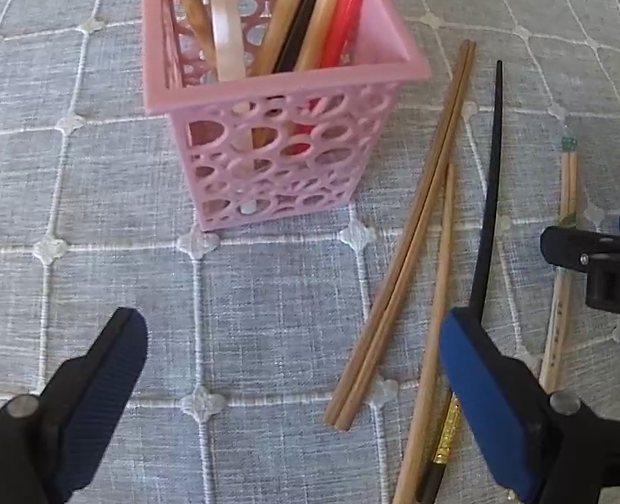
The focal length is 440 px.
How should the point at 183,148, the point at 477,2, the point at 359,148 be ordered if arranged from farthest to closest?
the point at 477,2 > the point at 359,148 > the point at 183,148

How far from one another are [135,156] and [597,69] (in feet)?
1.04

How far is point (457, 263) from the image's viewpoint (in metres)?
0.20

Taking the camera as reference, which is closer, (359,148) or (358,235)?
(359,148)

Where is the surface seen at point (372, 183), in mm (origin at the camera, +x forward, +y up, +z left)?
(208, 32, -30)

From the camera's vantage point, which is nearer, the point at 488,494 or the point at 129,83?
the point at 488,494

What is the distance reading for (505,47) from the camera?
250mm

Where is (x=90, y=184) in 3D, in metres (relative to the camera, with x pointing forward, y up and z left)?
(0.191, 0.030, 0.105)

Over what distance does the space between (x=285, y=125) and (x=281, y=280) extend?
8.0 cm

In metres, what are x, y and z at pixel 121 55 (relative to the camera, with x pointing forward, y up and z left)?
(0.214, 0.108, 0.106)

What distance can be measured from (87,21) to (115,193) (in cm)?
12.2

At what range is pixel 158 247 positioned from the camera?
0.614 ft

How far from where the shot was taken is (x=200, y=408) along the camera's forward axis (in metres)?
0.17

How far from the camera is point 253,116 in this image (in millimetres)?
117

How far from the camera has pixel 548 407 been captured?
0.250 feet

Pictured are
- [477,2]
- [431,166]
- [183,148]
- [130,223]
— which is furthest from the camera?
[477,2]

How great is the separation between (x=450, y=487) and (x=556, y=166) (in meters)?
0.18

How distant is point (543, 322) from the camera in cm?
19.5

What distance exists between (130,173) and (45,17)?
139 millimetres

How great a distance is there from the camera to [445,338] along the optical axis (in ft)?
0.37

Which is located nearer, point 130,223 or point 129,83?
point 130,223

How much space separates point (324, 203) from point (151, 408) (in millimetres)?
115

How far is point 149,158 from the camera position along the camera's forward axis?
19.9 centimetres
